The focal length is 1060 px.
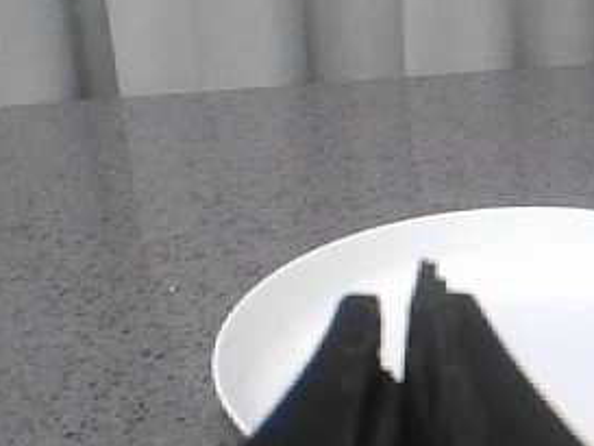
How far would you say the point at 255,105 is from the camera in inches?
27.90

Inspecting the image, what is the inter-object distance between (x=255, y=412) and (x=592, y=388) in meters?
0.10

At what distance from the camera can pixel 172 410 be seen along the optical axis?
35.1 centimetres

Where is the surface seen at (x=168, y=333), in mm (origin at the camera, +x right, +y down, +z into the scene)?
(-46, 40, 402)

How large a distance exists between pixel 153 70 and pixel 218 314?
0.36 meters

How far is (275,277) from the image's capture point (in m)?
0.38

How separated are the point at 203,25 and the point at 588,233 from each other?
388mm

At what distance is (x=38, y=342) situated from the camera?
40.9 centimetres

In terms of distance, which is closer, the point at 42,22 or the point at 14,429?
the point at 14,429

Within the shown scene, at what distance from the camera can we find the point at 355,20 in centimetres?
72.2

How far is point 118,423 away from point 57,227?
199 millimetres

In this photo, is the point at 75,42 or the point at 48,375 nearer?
the point at 48,375

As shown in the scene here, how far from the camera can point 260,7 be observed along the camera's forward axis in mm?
713

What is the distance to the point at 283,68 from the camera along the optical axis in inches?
28.69

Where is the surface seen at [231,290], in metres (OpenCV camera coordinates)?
(-0.025, 0.026, 0.432)

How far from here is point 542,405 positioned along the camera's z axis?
91 millimetres

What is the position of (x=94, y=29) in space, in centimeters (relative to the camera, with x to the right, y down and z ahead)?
(-13.9, -13.4, 75.0)

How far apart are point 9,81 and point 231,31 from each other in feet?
0.51

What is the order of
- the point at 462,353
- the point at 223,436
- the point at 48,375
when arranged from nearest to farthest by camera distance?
the point at 462,353, the point at 223,436, the point at 48,375

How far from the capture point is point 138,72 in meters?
0.74

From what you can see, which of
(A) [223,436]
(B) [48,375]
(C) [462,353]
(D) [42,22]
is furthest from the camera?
(D) [42,22]

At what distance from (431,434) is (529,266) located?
31.8 cm

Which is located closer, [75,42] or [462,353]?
[462,353]
